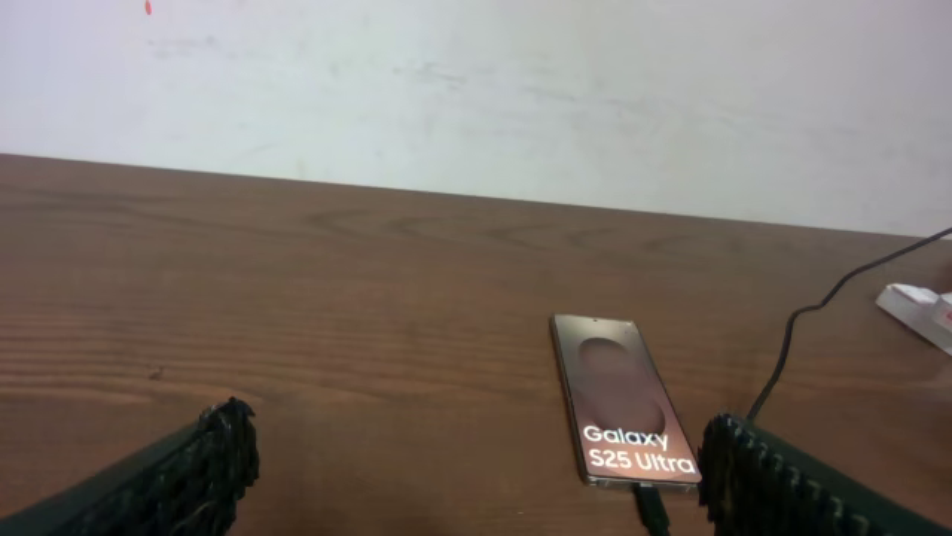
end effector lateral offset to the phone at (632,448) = 10 cm right
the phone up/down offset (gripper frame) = 16 cm down
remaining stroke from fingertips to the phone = 15 cm
